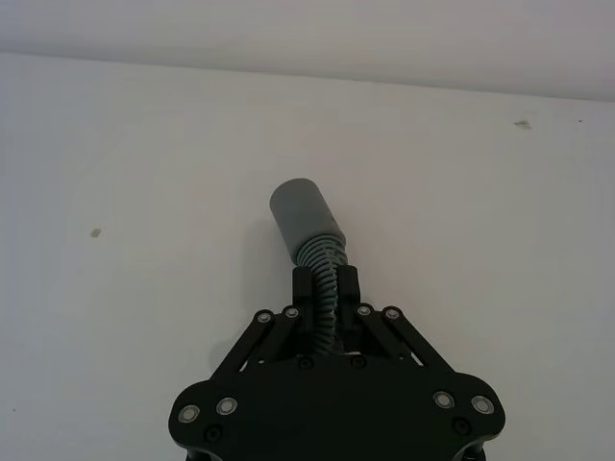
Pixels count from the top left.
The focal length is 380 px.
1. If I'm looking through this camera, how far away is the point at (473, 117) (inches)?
10.2 in.
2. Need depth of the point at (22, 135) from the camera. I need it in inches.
10.7 in.
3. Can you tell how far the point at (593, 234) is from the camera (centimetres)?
20.6 cm.
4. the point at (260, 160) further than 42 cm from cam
No.
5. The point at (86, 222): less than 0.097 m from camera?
No.
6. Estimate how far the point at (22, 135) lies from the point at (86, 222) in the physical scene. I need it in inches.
4.2 in.
